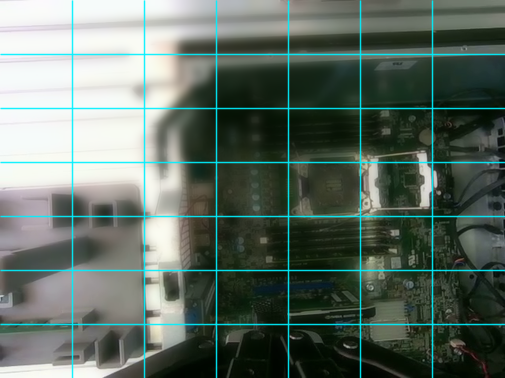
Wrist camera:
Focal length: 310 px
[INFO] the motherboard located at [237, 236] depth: 14.1 inches
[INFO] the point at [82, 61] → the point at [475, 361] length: 23.1 inches
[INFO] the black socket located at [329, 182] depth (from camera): 14.2 inches
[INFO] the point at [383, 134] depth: 13.8 inches
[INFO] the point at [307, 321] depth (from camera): 11.5 inches
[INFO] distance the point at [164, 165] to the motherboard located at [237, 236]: 6.1 inches
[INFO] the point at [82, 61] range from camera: 15.1 inches
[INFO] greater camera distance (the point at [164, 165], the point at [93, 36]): the point at [93, 36]
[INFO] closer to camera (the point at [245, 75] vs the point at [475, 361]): the point at [245, 75]
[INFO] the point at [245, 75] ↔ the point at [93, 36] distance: 10.3 inches
